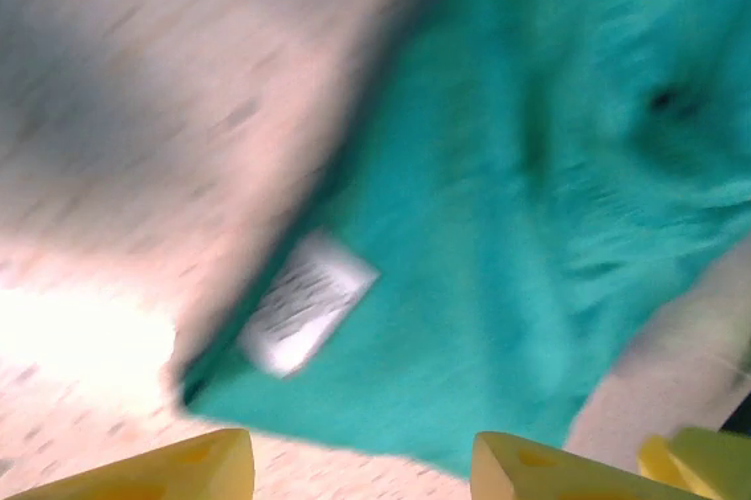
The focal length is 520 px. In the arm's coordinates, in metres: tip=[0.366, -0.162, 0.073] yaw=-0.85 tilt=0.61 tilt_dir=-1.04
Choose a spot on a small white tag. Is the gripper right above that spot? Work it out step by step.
Small white tag: pixel (323, 281)
Where the gripper would land: (243, 308)
Offset right in the image ~ 0.018 m
Offset up in the image ~ 0.007 m
Image right, in the arm's axes = (cos(yaw), sin(yaw)) = (cos(-0.85), sin(-0.85)) = (0.660, -0.751)
Image up, in the arm's axes = (-sin(yaw), cos(yaw)) = (0.751, 0.660)
Move = offset right * image right + offset up * image up = 0.018 * (0.660, -0.751) + 0.007 * (0.751, 0.660) = (0.017, -0.009) m
Goal = tip + move = (0.366, -0.162) + (0.017, -0.009) = (0.383, -0.171) m
Length of the move = sqrt(0.017**2 + (-0.009)**2) = 0.019 m
Lined up (within 0.02 m)? 0.019 < 0.02, so yes
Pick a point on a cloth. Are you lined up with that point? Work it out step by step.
Cloth: pixel (564, 146)
Where the gripper would land: (243, 308)
Offset right in the image ~ 0.096 m
Offset up in the image ~ 0.027 m
Image right, in the arm's axes = (cos(yaw), sin(yaw)) = (cos(-0.85), sin(-0.85)) = (0.660, -0.751)
Image up, in the arm's axes = (-sin(yaw), cos(yaw)) = (0.751, 0.660)
Move = offset right * image right + offset up * image up = 0.096 * (0.660, -0.751) + 0.027 * (0.751, 0.660) = (0.084, -0.054) m
Goal = tip + move = (0.366, -0.162) + (0.084, -0.054) = (0.450, -0.216) m
Length of the move = sqrt(0.084**2 + (-0.054)**2) = 0.100 m
Lined up (within 0.02 m)? 0.100 >= 0.02, so no
